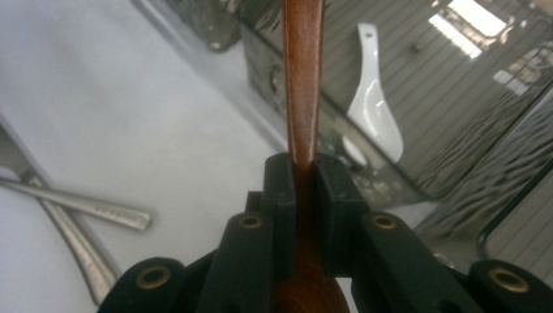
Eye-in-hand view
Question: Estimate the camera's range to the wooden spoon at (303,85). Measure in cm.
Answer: ~8.5 cm

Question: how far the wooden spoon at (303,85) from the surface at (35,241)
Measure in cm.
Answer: ~22.3 cm

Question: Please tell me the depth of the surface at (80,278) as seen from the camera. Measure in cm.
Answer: ~19.0 cm

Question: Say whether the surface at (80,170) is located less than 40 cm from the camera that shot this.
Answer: Yes

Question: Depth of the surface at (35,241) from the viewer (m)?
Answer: ~0.196 m

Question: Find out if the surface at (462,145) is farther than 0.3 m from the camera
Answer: No

